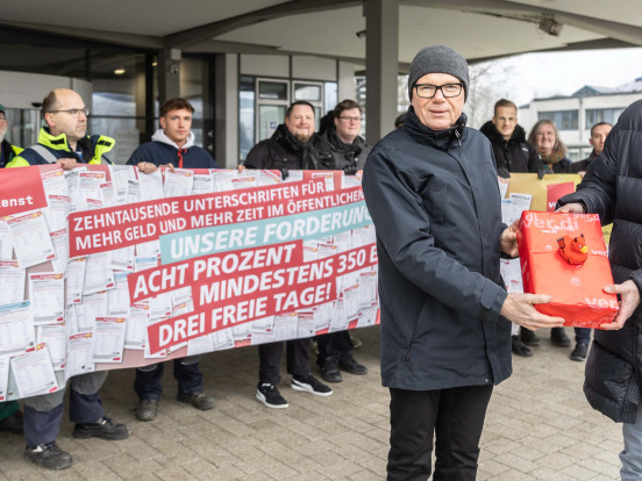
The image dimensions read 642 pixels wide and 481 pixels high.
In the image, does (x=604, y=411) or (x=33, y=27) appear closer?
(x=604, y=411)

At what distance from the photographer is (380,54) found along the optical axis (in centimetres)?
1191

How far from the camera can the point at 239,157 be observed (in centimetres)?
2073

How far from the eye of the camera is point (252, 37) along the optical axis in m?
18.1

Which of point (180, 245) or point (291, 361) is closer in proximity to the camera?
point (180, 245)

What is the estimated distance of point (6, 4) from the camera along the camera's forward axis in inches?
540

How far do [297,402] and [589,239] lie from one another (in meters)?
3.19

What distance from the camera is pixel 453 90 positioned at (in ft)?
8.92

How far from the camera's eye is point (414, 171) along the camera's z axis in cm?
269

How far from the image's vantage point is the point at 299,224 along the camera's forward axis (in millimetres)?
5385

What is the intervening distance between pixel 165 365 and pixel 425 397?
408 cm

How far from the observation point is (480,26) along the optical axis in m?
15.9

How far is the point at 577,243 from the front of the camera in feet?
8.24

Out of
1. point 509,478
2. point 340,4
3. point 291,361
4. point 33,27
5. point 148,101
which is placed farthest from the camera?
point 148,101

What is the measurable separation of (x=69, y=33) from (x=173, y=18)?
293 cm

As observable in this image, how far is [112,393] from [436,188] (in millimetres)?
3776

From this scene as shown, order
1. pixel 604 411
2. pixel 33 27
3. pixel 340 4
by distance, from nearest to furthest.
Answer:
pixel 604 411, pixel 340 4, pixel 33 27

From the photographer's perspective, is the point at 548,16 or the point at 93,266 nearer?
the point at 93,266

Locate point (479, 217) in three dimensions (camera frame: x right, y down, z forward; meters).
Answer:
(0.62, -0.09, 2.77)

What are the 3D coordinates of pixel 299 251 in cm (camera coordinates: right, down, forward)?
(-16, 8, 538)

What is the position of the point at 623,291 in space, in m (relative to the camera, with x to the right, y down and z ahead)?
(1.02, 0.17, 2.39)

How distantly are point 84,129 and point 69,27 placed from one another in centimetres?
1292

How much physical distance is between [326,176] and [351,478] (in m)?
2.44
